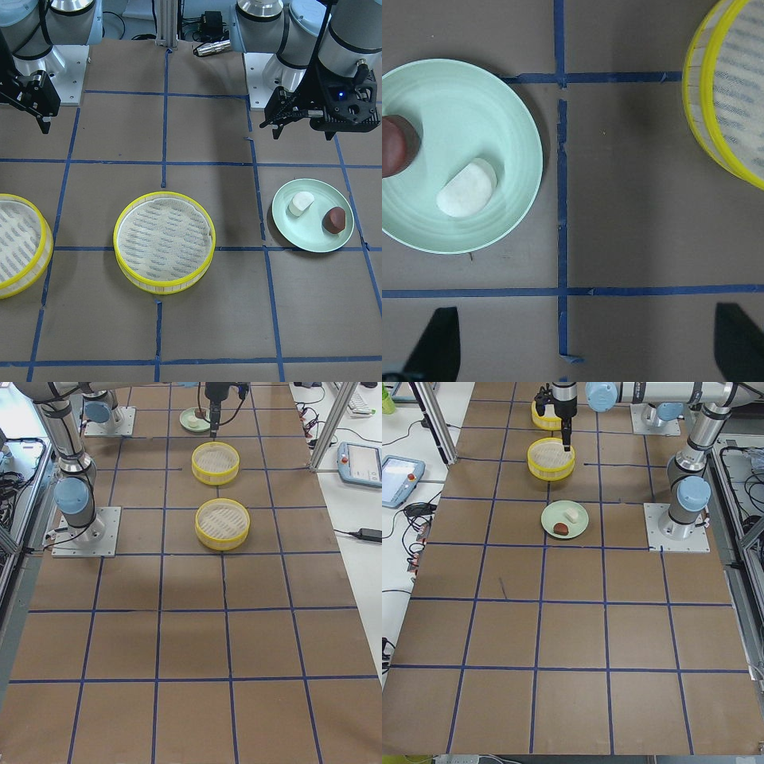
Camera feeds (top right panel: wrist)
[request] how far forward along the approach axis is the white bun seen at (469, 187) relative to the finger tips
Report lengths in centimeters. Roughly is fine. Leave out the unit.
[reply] 25
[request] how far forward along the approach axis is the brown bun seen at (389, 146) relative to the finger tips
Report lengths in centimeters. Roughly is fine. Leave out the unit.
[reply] 25
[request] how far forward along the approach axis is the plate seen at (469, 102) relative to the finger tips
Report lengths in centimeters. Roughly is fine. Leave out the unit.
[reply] 28
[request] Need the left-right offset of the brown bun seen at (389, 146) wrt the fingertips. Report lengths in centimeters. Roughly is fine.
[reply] left 17
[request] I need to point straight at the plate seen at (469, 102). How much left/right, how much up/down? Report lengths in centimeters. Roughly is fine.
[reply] left 10 / up 9
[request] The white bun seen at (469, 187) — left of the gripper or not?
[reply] yes
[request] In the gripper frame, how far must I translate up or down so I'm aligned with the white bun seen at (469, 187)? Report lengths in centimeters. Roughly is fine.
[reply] up 1
